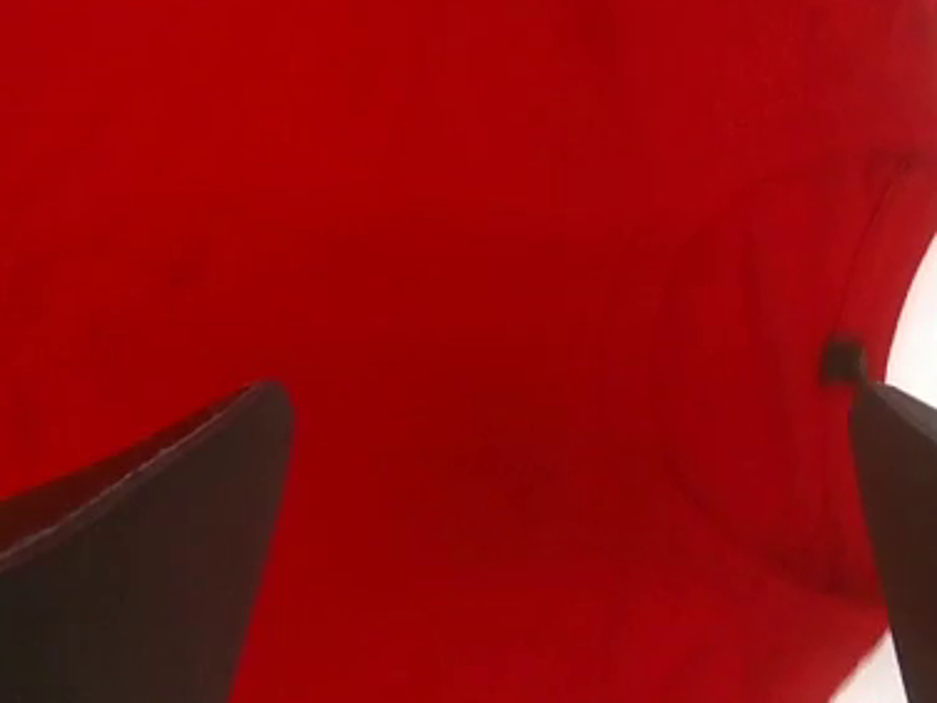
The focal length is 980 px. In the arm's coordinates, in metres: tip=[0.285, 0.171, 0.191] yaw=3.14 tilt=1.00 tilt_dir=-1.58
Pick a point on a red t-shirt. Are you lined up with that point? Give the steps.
Red t-shirt: pixel (454, 63)
Going straight down, the gripper lands at: (566, 416)
Offset right in the image ≈ -0.038 m
Offset up in the image ≈ 0.122 m
Image right, in the arm's axes = (cos(yaw), sin(yaw)) = (cos(3.14), sin(3.14)) = (-1.000, 0.002)
Image up, in the arm's axes = (-sin(yaw), cos(yaw)) = (-0.002, -1.000)
Move = offset right × image right + offset up × image up = -0.038 × (-1.000, 0.002) + 0.122 × (-0.002, -1.000) = (0.038, -0.122) m
Goal = tip + move = (0.285, 0.171) + (0.038, -0.122) = (0.323, 0.049) m
Distance to move = √(0.038² + (-0.122)²) = 0.128 m
Lined up (within 0.02 m)? 0.128 ≥ 0.02, so no
